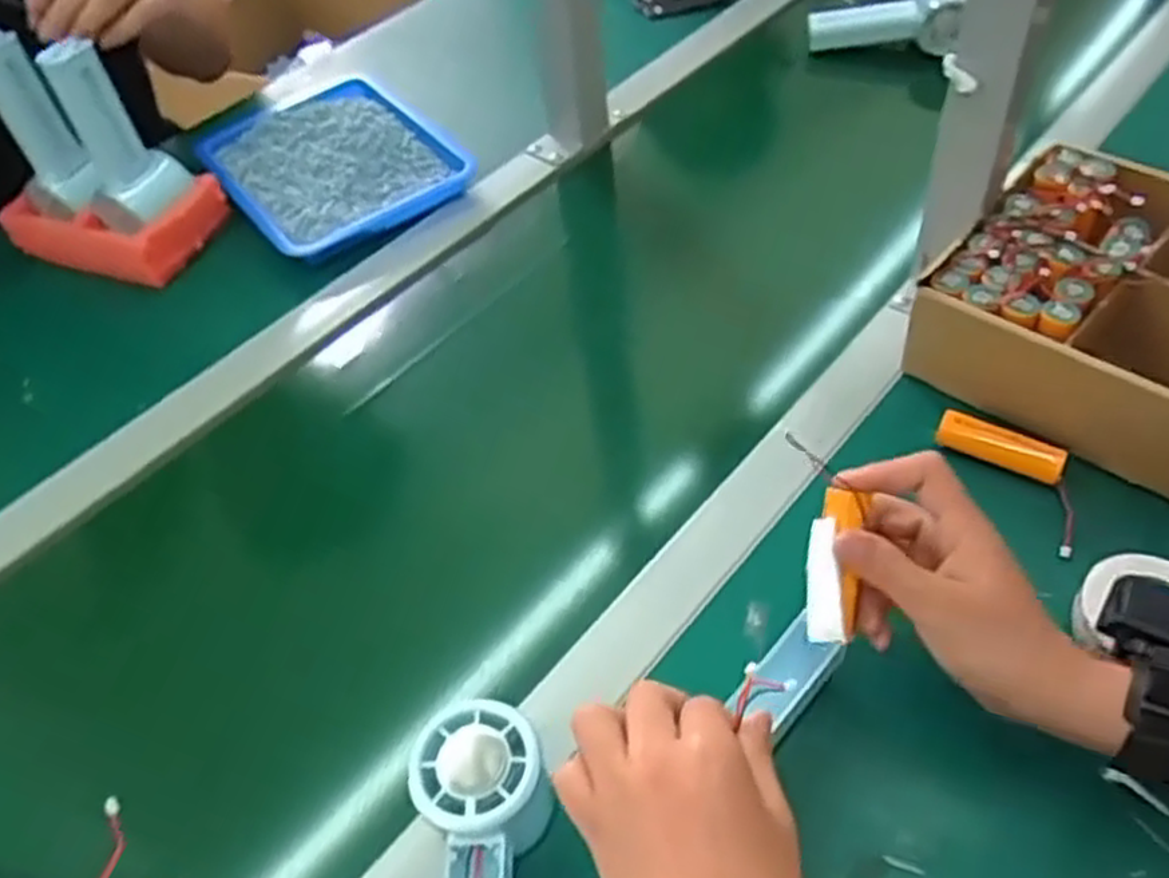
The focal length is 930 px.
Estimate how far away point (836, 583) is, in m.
0.425
